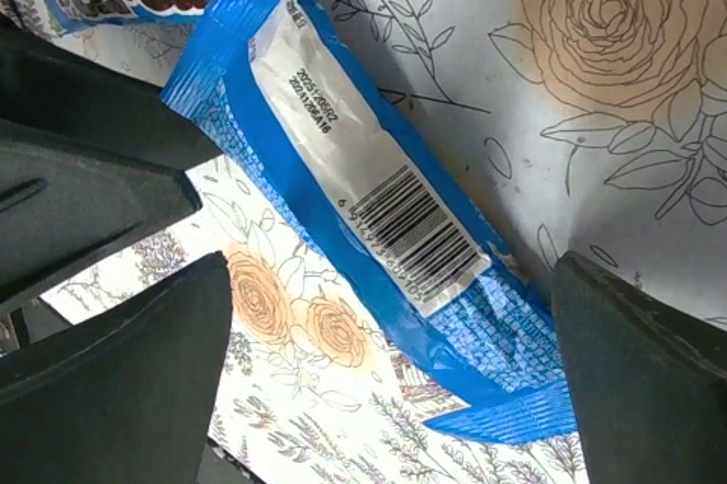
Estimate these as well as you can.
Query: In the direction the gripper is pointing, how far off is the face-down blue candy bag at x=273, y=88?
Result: 36 mm forward.
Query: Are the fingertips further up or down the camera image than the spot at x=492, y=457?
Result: Up.
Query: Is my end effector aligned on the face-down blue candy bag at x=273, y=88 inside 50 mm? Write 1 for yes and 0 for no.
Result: 1
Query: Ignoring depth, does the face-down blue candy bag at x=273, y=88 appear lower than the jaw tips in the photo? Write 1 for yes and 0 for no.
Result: 0.
